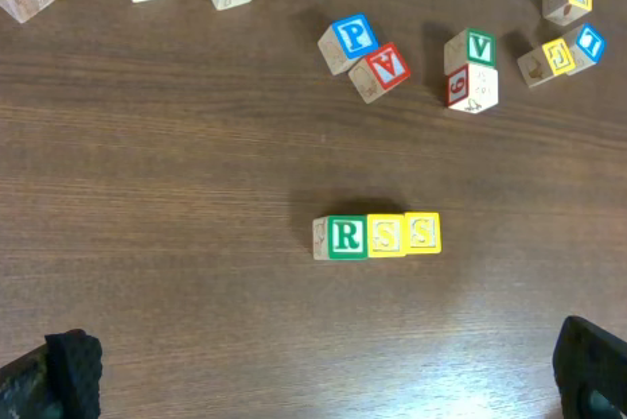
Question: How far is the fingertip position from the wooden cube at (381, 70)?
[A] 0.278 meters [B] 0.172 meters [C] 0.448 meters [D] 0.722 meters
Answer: [A]

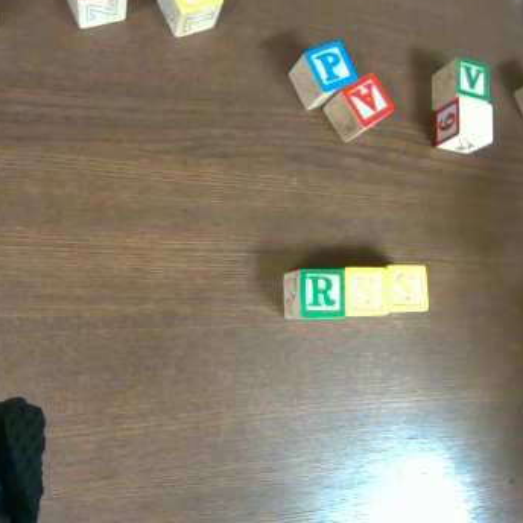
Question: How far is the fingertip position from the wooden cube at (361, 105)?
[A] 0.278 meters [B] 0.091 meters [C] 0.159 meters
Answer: [A]

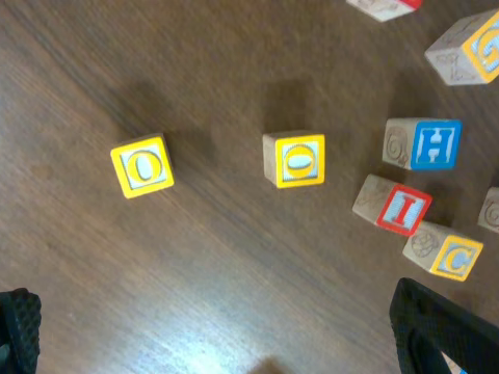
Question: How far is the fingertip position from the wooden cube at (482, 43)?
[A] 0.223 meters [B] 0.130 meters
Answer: [A]

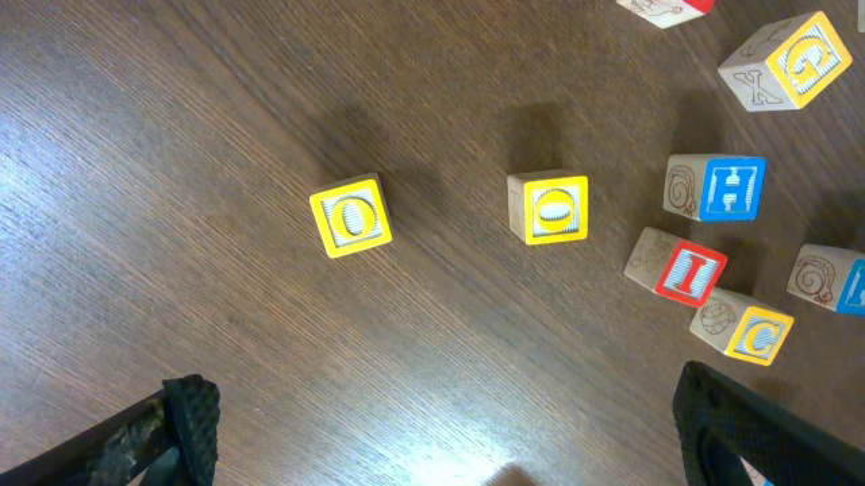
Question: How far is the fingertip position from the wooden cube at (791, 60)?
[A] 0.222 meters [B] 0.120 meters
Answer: [A]

